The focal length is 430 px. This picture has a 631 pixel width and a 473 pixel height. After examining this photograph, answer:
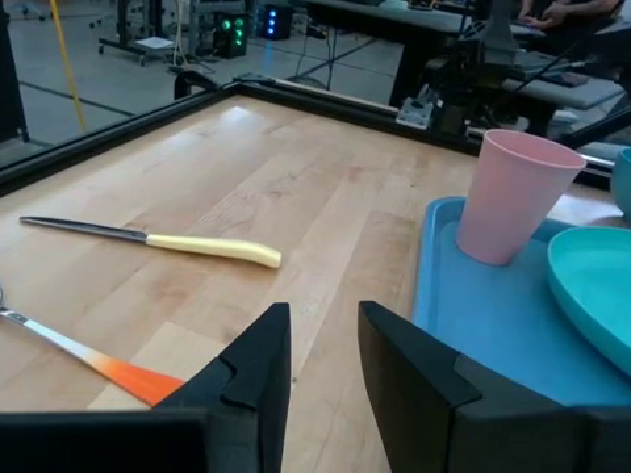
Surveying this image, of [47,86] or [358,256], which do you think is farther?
[47,86]

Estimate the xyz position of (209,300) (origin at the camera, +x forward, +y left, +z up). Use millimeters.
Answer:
(303, 77, -46)

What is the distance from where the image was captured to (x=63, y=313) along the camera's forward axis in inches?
10.43

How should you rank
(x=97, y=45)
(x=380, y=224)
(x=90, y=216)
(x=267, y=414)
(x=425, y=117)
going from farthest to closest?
(x=97, y=45) > (x=425, y=117) > (x=380, y=224) > (x=90, y=216) > (x=267, y=414)

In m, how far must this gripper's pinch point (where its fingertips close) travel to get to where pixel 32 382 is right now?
0.200

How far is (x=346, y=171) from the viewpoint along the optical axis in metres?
0.554

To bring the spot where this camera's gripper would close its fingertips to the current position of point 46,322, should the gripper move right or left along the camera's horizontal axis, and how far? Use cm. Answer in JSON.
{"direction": "left", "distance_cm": 17.1}

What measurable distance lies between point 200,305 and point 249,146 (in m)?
0.317

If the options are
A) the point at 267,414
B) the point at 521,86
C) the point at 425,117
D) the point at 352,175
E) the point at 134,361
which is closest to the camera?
the point at 267,414

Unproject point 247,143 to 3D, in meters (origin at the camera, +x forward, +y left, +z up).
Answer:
(0.573, 0.093, 0.126)

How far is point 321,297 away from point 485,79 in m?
0.487

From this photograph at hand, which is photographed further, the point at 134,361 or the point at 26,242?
the point at 26,242

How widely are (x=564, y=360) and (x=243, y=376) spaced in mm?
329

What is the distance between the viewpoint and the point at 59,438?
0.034 meters

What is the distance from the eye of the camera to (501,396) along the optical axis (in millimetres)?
62

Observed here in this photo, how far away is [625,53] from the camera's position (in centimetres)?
45.7

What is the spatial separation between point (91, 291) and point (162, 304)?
51 millimetres

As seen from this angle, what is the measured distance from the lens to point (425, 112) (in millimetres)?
767

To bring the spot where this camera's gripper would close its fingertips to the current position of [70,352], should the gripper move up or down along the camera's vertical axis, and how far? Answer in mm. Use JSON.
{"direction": "down", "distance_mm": 48}

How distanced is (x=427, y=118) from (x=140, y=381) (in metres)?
0.638

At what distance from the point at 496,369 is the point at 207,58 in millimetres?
4095

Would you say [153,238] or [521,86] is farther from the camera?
[521,86]

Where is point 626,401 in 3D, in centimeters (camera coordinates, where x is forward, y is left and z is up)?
(30.1, -20.9, -11.1)

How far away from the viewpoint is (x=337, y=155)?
59.4 cm

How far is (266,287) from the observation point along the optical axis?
328 mm

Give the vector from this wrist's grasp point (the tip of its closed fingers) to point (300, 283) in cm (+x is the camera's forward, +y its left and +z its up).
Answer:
(23.2, 1.4, -1.7)

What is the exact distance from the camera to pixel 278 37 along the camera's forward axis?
194.85 inches
